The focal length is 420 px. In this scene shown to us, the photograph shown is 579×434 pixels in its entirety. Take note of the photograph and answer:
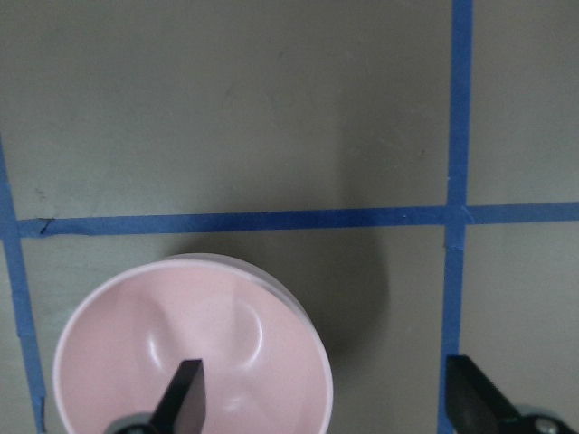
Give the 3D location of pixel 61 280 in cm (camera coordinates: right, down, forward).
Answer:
(-12.7, 3.5, 23.2)

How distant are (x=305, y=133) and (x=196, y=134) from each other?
55 millimetres

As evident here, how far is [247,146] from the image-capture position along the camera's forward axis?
0.215m

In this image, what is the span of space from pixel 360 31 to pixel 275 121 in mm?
60

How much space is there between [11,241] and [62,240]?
0.095 ft

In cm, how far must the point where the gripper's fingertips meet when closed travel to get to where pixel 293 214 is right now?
8.6

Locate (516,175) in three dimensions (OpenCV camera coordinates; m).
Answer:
(0.116, -0.022, 0.215)

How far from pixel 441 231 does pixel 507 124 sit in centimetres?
6.3

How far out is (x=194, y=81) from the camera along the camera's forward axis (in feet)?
0.687

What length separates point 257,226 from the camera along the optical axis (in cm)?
22.3

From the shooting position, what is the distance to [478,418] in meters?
0.122

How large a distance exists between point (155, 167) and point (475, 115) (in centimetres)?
16.5

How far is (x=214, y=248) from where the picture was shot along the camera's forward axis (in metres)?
0.227

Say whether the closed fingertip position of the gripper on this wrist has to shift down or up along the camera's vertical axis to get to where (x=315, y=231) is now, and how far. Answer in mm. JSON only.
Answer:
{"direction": "up", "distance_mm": 51}

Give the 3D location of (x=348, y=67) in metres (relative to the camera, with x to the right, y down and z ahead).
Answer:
(0.029, -0.074, 0.206)

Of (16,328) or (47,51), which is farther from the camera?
(16,328)

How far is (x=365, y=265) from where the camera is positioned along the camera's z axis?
22.6cm

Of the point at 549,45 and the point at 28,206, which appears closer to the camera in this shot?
the point at 549,45

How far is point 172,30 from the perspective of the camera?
20.5 centimetres

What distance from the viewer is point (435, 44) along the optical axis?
203 mm

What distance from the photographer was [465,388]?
0.425ft

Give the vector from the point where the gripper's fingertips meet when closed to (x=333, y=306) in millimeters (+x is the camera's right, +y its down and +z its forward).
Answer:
(11, -9, 71)

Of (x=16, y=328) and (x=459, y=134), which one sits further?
(x=16, y=328)

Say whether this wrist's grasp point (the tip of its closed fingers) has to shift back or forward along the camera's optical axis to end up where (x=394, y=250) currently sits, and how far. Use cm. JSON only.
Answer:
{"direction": "forward", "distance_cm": 6.4}

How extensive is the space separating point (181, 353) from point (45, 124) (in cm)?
14.3
